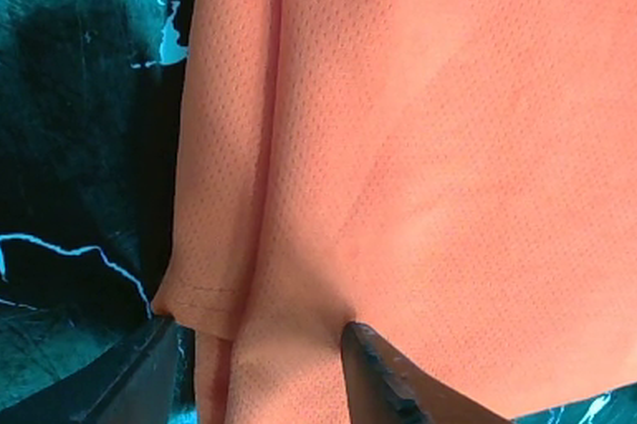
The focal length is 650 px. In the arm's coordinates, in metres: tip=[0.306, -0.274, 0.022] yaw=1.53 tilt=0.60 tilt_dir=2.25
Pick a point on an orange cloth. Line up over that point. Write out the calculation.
Orange cloth: pixel (485, 98)
Spot straight below the gripper: (254, 338)
Offset right in the picture: about 0.056 m
Offset up in the picture: about 0.050 m
Picture right, in the arm's axes = (cos(yaw), sin(yaw)) = (cos(1.53), sin(1.53)) = (0.041, 0.999)
Picture up, in the arm's axes = (-sin(yaw), cos(yaw)) = (-0.999, 0.041)
Move = offset right * picture right + offset up * picture up = 0.056 * (0.041, 0.999) + 0.050 * (-0.999, 0.041) = (-0.048, 0.058) m
Goal = tip + move = (0.306, -0.274) + (-0.048, 0.058) = (0.258, -0.216) m
Length of the move = sqrt((-0.048)^2 + 0.058^2) = 0.075 m
Lined up before the move (within 0.02 m)? 0.075 >= 0.02, so no
